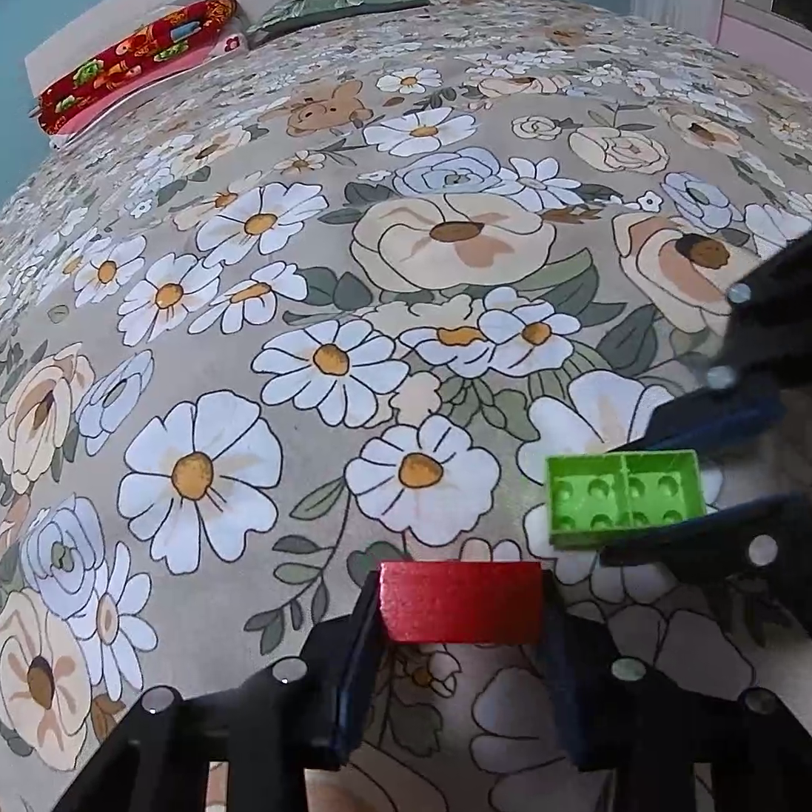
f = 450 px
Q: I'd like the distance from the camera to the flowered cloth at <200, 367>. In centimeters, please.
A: 15.4 centimeters
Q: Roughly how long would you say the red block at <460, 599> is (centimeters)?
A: 4.0 centimeters
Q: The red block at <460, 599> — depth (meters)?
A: 0.104 meters
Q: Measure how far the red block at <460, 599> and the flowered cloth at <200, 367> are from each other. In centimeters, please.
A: 13.6 centimeters
